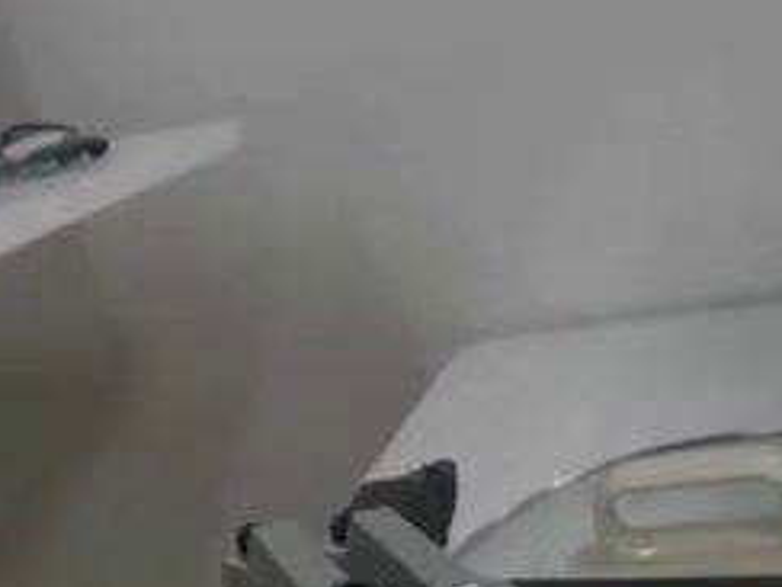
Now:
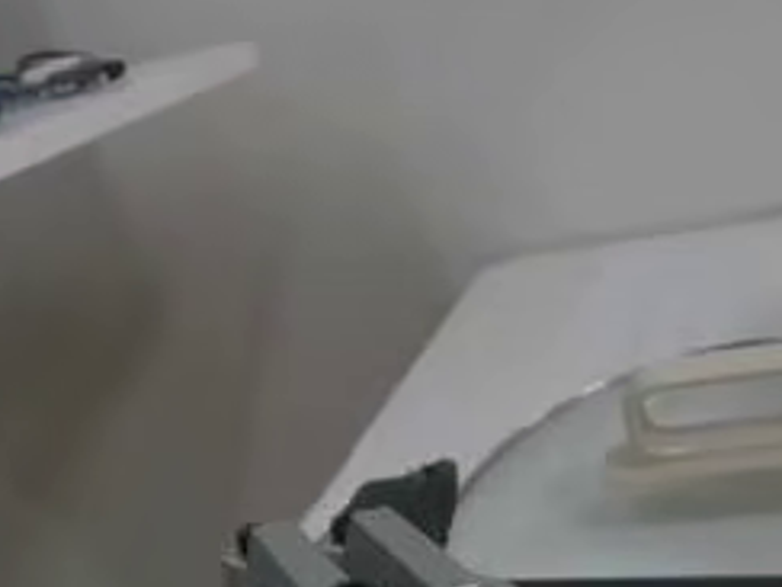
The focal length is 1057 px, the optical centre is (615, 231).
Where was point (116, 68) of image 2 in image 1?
[99, 147]
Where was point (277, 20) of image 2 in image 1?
[261, 98]
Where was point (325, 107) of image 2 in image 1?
[306, 184]
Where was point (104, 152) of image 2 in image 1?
[82, 222]
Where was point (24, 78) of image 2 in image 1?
[5, 154]
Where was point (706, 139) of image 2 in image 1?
[682, 226]
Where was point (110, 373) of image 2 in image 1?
[77, 443]
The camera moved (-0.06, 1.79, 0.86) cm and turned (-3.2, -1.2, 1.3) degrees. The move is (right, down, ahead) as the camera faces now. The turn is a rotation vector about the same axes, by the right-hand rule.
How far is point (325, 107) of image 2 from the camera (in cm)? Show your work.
Same point in image 1: (306, 184)
Lens distortion: small
With the camera's turn undone = (306, 184) rotated by (3.2, 1.2, -1.3) degrees = (327, 132)
Parallax in y = 132 - 107 = 25 px
Pixels from centre = 132 - 231 = -99 px
Depth = (focal length × move down - pixels from centre × move ahead) / parallax = (1057 × 1.79 - (-99) × 0.86) / 25 = (1892.03 - (-85.14)) / 25 = 1977.17 / 25 = 79.1 cm
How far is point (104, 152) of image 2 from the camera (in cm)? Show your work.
Same point in image 1: (82, 222)
Lens distortion: small
With the camera's turn undone = (82, 222) rotated by (3.2, 1.2, -1.3) degrees = (108, 175)
Parallax in y = 175 - 152 = 23 px
Pixels from centre = 175 - 231 = -56 px
Depth = (focal length × move down - pixels from centre × move ahead) / parallax = (1057 × 1.79 - (-56) × 0.86) / 23 = (1892.03 - (-48.16)) / 23 = 1940.19 / 23 = 84.4 cm
